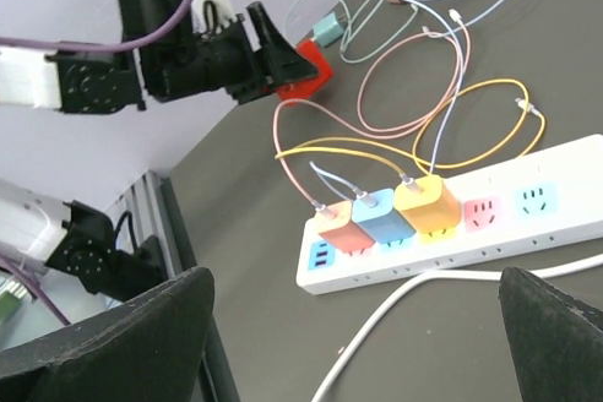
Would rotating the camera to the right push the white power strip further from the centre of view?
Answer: No
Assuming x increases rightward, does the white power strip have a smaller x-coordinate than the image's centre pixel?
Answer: No
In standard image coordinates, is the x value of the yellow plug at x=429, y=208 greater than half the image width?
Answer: Yes
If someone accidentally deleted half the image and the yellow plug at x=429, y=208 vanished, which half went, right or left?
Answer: Right
